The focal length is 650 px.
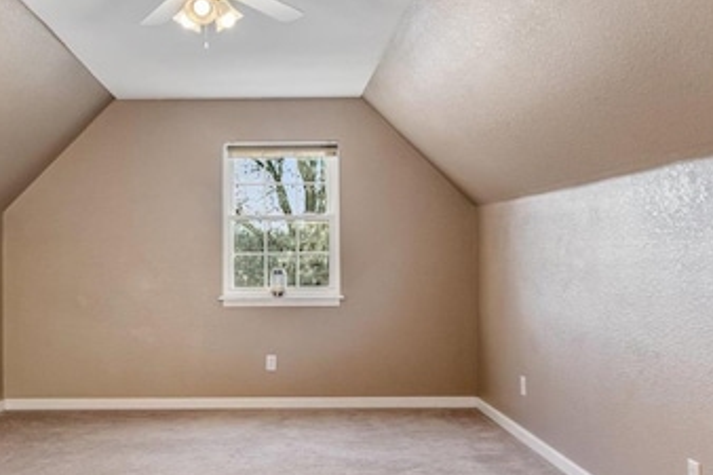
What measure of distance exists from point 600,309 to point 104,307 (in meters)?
3.49

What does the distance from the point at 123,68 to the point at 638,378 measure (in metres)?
3.39

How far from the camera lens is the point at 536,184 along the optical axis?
4.11 m

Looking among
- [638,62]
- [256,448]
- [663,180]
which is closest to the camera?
[638,62]

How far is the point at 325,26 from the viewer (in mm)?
3533

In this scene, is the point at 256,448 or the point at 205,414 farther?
the point at 205,414

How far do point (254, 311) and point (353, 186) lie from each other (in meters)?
1.26

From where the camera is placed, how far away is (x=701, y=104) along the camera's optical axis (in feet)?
7.87

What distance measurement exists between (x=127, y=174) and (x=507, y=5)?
327cm

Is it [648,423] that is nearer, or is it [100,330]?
[648,423]

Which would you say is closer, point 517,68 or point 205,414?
point 517,68

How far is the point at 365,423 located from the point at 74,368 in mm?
2296

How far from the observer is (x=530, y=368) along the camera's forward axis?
4.30 metres

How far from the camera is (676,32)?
2208 mm

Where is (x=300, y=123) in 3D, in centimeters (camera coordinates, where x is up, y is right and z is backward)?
(89, -46, -515)

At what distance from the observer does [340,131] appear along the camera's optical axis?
5.20m

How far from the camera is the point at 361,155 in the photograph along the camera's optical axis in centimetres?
523

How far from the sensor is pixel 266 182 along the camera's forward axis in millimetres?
5257

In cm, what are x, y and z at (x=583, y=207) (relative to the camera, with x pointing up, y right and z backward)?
(15, 117, -366)

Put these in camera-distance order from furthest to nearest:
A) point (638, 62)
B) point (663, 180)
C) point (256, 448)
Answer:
point (256, 448) → point (663, 180) → point (638, 62)

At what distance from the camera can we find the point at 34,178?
4.82 m

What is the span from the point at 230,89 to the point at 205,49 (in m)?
1.04

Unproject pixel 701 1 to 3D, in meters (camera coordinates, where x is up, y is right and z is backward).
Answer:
(0.65, 0.95, -2.03)
